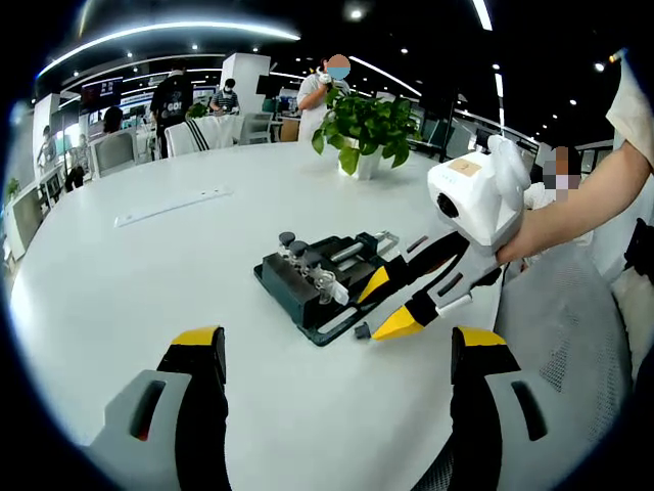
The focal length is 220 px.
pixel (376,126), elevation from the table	188 mm
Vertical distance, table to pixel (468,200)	165 mm
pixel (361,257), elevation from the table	23 mm
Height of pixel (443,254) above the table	95 mm
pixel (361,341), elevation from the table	0 mm
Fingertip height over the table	88 mm
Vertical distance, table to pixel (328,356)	0 mm
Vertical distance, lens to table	197 mm
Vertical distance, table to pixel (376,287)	46 mm
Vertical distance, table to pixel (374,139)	146 mm
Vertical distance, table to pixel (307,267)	53 mm
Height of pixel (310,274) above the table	48 mm
